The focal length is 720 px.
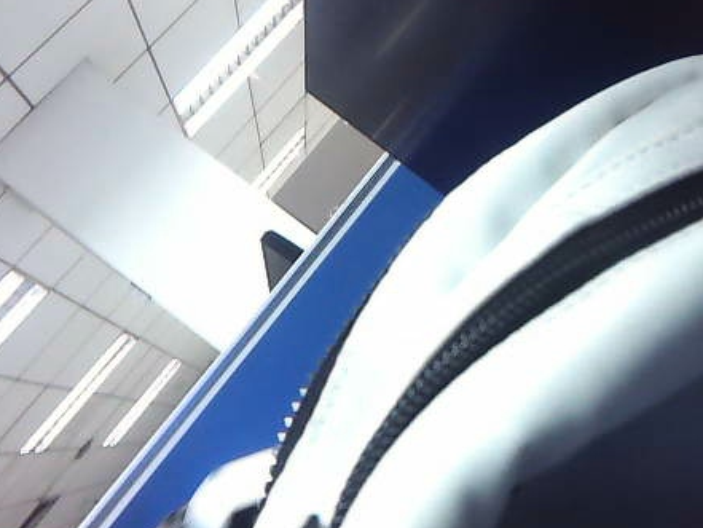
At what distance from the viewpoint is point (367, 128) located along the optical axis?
0.498 metres

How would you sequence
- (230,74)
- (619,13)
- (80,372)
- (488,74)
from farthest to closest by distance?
(80,372), (230,74), (488,74), (619,13)

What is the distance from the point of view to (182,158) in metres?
2.545

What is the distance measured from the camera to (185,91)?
10.531 feet

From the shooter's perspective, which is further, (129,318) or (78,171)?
(129,318)

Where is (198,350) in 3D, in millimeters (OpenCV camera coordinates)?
(-1126, 635, 5503)

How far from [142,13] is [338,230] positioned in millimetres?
2249

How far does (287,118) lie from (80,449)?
2513 millimetres

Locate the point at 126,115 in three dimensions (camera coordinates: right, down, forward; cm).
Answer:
(-77.4, -51.4, 256.9)

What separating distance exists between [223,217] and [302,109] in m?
1.957

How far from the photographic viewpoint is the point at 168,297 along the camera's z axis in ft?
8.075

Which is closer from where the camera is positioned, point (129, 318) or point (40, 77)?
point (40, 77)

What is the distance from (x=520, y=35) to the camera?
1.028 ft

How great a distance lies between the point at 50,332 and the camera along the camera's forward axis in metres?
3.590

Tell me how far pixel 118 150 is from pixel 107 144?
4.4cm

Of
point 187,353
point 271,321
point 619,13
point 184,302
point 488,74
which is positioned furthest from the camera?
point 187,353

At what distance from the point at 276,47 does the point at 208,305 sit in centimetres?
165.9

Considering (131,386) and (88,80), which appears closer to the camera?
(88,80)

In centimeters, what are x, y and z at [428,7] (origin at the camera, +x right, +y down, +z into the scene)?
(3.6, -12.1, 33.7)

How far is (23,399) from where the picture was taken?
3790mm

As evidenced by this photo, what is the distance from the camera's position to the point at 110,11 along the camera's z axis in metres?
2.516

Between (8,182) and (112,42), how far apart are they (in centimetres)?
59.9

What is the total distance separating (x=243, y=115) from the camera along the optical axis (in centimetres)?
376.8
